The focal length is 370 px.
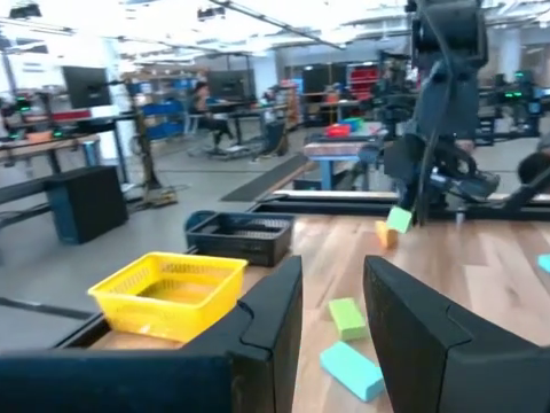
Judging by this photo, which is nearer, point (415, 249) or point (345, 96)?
point (415, 249)

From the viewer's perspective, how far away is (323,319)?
43.0cm

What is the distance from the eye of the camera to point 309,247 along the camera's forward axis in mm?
636

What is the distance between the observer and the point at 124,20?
494.0 centimetres

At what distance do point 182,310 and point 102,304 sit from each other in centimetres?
11.1

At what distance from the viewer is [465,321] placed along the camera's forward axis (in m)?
0.064

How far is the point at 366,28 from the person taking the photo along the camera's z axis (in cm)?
459.0

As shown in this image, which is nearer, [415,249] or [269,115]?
[415,249]

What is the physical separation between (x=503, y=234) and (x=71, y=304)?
242.6cm

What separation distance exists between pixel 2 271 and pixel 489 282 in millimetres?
3418

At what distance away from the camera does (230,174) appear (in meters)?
4.937

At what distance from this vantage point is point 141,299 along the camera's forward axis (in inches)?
16.05

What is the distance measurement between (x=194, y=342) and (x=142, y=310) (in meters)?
0.385

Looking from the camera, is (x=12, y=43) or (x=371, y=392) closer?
(x=371, y=392)

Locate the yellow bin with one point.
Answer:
(170, 295)

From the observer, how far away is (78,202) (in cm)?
338.6

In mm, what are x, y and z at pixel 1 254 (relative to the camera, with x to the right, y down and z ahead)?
(-2307, 404, 3297)

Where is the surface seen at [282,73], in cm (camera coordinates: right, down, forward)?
(11.1, -182.0, 511.8)
